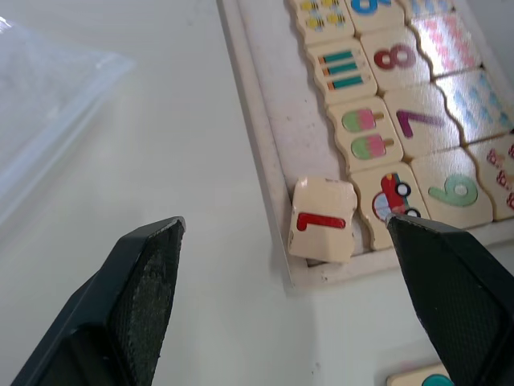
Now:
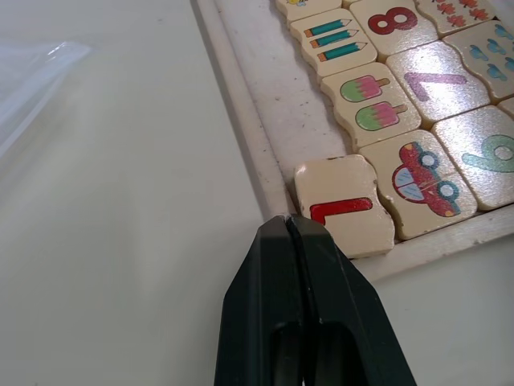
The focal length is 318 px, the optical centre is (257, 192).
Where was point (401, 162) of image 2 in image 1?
[381, 189]
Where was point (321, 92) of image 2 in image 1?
[326, 116]
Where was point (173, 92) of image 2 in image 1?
[199, 99]
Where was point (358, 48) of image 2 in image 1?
[362, 81]
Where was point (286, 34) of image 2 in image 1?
[302, 56]
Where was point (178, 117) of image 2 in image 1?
[203, 124]
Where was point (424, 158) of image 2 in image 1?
[400, 187]
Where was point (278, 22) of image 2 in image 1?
[296, 42]
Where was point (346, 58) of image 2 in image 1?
[351, 89]
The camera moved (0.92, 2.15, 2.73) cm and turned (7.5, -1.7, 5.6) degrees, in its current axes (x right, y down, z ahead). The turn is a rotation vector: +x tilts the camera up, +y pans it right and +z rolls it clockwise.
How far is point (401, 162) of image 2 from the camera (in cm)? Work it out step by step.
In image 1: (381, 189)
Lens distortion: small
With the camera's turn undone = (381, 189) rotated by (-7.5, 1.7, -5.6) degrees = (394, 218)
Disparity in y = 218 − 162 = 56 px
Pixels from centre = 218 − 192 = 26 px
Depth = (focal length × move down − pixels from centre × move ahead) / disparity = (318 × 2.15 − 26 × 2.73) / 56 = (683.7 − 70.98) / 56 = 612.72 / 56 = 10.9 cm
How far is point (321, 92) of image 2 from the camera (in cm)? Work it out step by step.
In image 1: (326, 116)
Lens distortion: small
With the camera's turn undone = (326, 116) rotated by (-7.5, 1.7, -5.6) degrees = (329, 152)
Disparity in y = 152 − 92 = 60 px
Pixels from centre = 152 − 192 = -40 px
Depth = (focal length × move down − pixels from centre × move ahead) / disparity = (318 × 2.15 − (-40) × 2.73) / 60 = (683.7 − (-109.2)) / 60 = 792.9 / 60 = 13.2 cm
